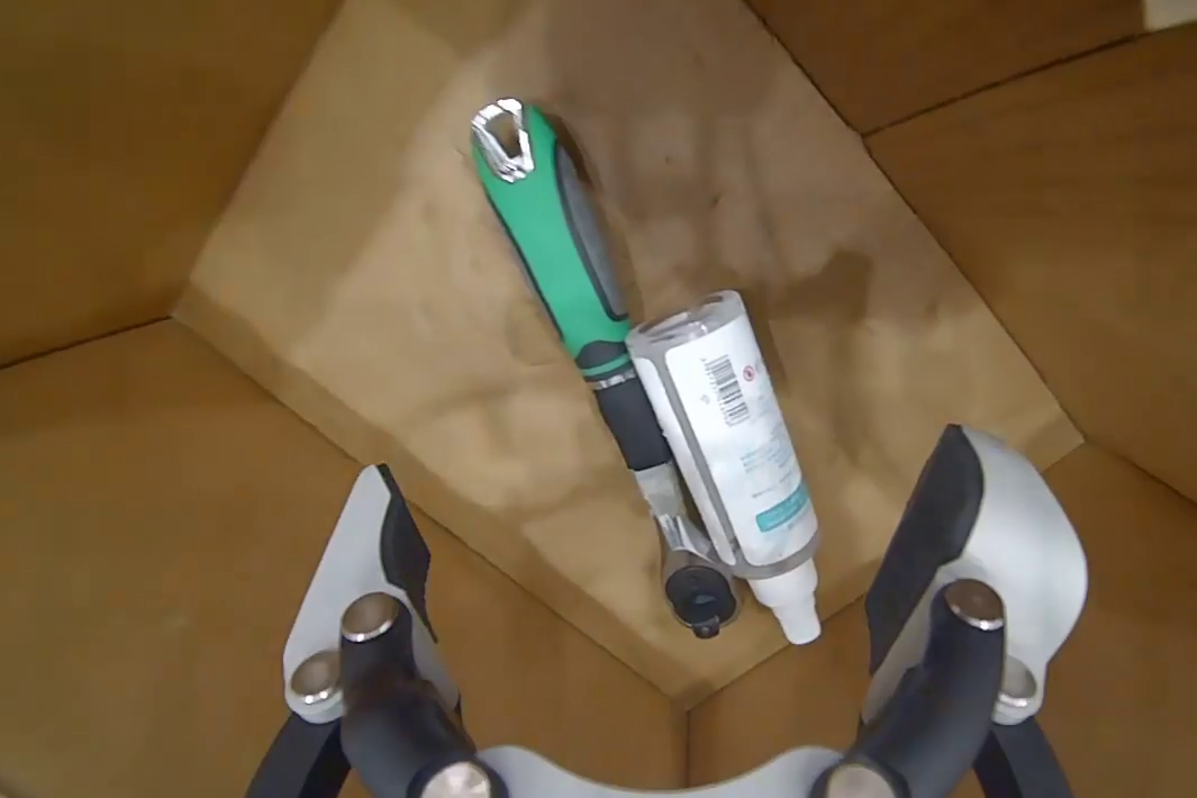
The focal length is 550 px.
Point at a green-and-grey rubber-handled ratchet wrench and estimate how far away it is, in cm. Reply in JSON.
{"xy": [538, 198], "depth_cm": 17.2}
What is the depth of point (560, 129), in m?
0.18
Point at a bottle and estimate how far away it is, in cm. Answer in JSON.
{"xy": [698, 362], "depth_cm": 16.7}
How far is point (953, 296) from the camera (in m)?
0.20
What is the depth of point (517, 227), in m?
0.17
